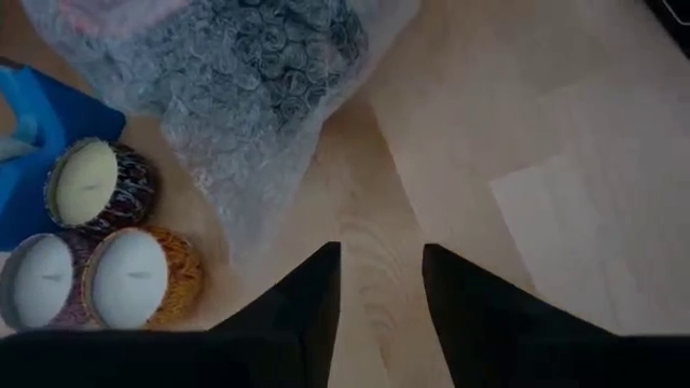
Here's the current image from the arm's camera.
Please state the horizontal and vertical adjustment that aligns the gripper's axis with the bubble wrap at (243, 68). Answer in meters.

0.055 meters to the left, 0.056 meters up

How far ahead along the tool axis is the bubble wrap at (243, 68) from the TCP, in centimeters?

6.3 centimeters

